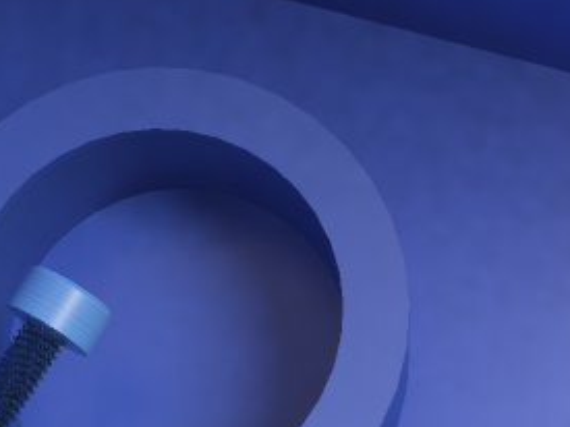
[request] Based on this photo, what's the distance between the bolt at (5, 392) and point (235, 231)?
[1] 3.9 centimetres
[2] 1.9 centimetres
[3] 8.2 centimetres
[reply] [3]
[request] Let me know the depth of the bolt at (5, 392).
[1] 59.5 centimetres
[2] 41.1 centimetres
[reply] [2]
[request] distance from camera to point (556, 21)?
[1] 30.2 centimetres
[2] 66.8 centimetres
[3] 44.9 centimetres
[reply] [3]
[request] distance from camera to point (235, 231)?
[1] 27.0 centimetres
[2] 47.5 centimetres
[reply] [2]
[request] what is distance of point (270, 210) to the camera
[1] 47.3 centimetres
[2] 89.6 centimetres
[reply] [1]
